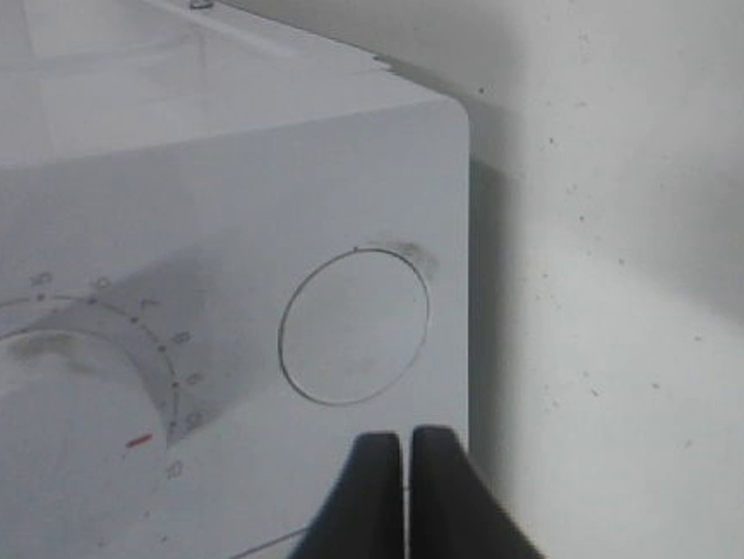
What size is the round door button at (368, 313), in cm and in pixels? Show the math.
Real size ~ 3.2 cm
Edge pixels: (302, 386), (408, 270)
Size in the image = sqrt((408 - 302)**2 + (386 - 270)**2) = 157 px
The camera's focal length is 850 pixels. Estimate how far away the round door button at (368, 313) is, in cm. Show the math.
Distance = focal length * real size / size in the image = 850 * 3.2 / 157 = 17.3 cm
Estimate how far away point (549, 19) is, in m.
0.174
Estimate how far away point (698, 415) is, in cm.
15.3
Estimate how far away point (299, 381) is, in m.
0.174
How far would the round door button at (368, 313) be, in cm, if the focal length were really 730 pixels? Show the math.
Distance = focal length * real size / size in the image = 730 * 3.2 / 157 = 14.9 cm
